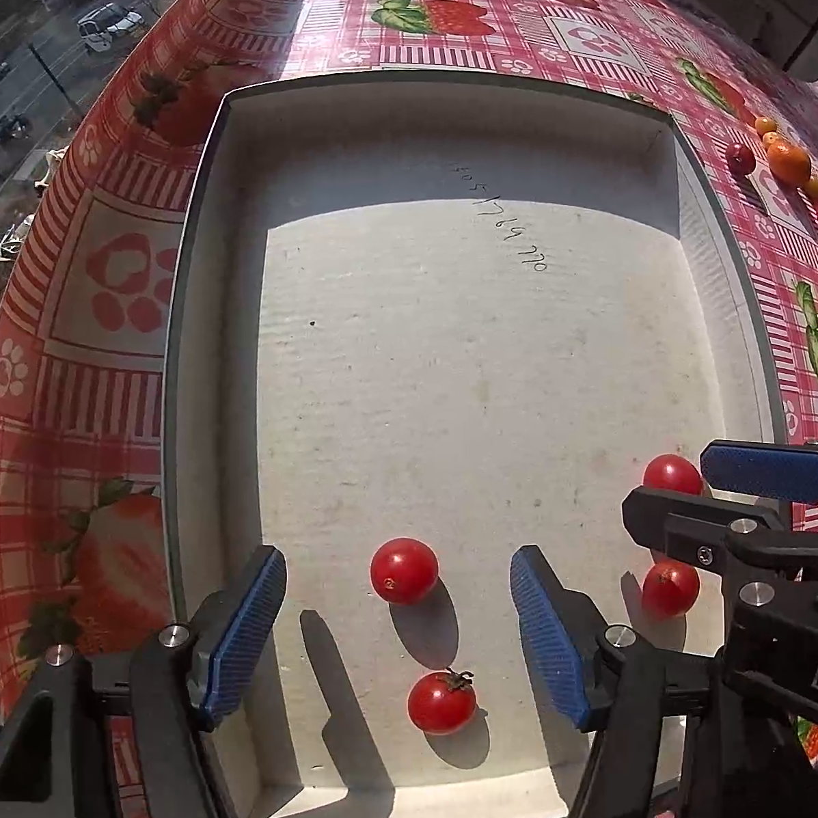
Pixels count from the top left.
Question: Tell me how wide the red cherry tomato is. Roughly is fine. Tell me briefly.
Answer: Close to 0.02 metres.

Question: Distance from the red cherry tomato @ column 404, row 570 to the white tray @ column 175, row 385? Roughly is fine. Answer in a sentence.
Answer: The distance is about 0.08 metres.

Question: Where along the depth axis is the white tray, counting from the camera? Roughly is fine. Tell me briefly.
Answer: 0.11 metres, roughly.

